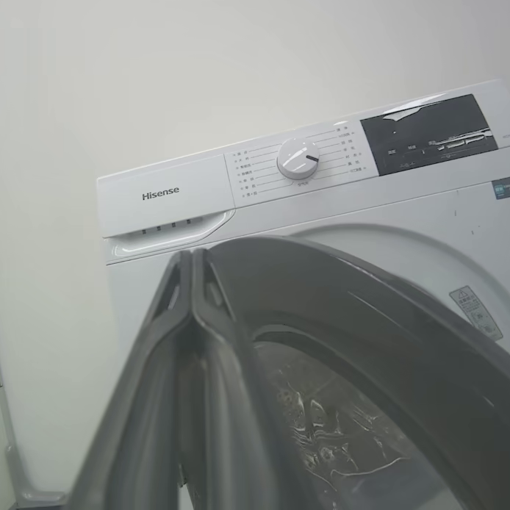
Measured across, the control dial near (297,156) comes to 0.057 m.
The control dial near (297,156) lies at roughly 0.497 m from the camera.
